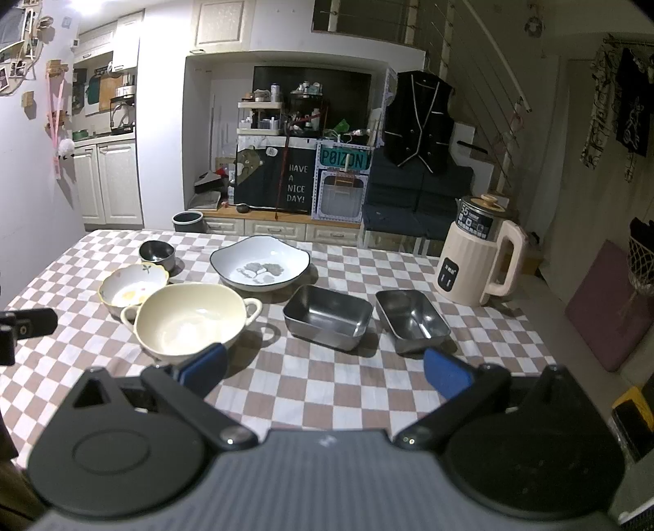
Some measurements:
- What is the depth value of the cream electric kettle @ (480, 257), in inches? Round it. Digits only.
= 23
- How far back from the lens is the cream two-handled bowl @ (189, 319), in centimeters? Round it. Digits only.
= 52
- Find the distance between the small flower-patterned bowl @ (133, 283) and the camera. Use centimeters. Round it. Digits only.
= 57
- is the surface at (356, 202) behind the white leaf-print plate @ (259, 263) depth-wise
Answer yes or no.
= Yes
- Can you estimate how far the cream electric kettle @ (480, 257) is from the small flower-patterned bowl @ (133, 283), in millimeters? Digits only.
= 737
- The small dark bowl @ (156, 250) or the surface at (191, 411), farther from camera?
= small dark bowl @ (156, 250)
